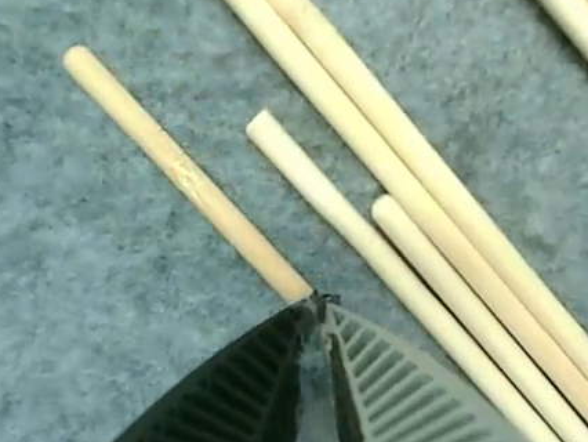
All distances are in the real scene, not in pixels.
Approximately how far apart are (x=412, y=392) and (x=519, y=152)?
0.048m

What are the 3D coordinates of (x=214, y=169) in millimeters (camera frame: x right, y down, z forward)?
(-15, -10, 118)

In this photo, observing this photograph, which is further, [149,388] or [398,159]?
[149,388]

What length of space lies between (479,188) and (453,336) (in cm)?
2.9

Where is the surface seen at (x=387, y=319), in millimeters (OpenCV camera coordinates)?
(19, 20, 124)

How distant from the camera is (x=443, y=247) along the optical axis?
0.114m

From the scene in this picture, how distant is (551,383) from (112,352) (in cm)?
9.0

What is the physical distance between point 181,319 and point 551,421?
0.253 ft

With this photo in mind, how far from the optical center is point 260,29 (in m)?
0.106

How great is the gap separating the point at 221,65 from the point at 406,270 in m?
0.050

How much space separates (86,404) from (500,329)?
0.287ft

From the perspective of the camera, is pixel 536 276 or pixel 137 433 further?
pixel 536 276

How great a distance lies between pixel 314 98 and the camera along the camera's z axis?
109 millimetres

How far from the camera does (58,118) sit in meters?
0.118

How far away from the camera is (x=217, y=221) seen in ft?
0.394

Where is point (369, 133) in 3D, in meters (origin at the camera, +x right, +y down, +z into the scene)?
(0.013, -0.015, 0.109)

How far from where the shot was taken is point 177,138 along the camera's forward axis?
117 millimetres

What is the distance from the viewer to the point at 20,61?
0.115m

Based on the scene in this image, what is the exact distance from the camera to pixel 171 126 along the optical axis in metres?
0.116

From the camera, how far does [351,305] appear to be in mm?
124
